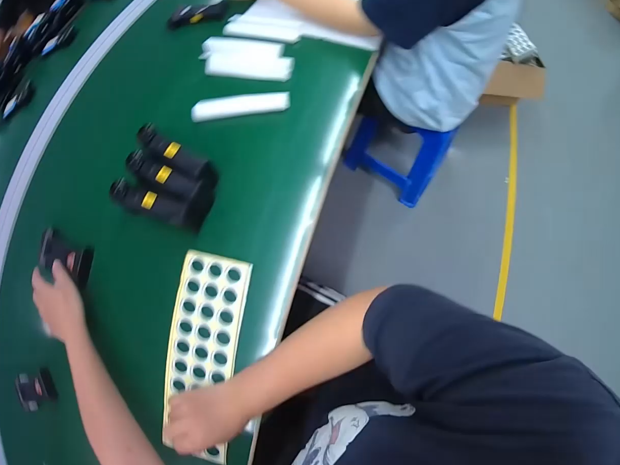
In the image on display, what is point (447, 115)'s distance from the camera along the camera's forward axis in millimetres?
677

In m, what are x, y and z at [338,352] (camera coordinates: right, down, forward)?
(0.028, 0.135, 0.335)

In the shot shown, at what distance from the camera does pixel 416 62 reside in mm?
587

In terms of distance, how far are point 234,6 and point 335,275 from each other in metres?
0.956

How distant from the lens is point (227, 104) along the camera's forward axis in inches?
19.35

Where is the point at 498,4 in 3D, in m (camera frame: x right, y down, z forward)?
(0.324, -0.425, 0.380)

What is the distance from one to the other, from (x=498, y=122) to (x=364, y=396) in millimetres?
1459

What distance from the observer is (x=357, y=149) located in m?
1.183

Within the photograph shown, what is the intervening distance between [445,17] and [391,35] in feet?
0.362

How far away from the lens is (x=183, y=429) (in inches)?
12.75

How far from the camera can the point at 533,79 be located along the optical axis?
129.6cm

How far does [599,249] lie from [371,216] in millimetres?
1136

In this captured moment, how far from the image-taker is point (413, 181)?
108.6 centimetres

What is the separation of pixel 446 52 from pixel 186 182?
1.869 feet

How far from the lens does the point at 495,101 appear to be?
1368 millimetres

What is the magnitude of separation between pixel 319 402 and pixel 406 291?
0.305 meters

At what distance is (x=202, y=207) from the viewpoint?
448 millimetres

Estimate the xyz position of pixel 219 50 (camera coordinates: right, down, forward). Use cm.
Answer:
(-20.0, -35.5, 53.6)
